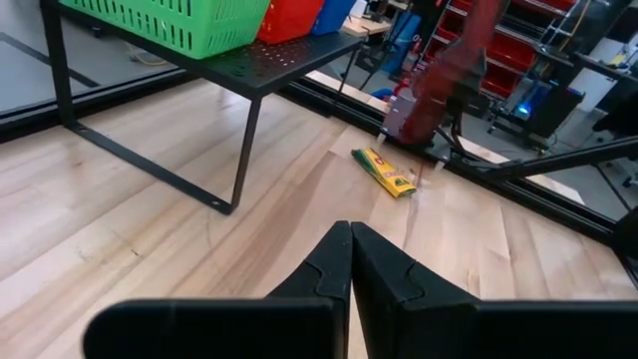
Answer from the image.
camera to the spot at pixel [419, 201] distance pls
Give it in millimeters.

445

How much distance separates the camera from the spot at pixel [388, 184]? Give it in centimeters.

43.6

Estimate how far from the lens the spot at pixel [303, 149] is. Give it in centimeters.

45.7

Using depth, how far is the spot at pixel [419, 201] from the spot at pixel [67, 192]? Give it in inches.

15.5

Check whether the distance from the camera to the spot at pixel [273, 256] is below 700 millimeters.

yes

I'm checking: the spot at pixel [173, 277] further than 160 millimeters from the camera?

yes

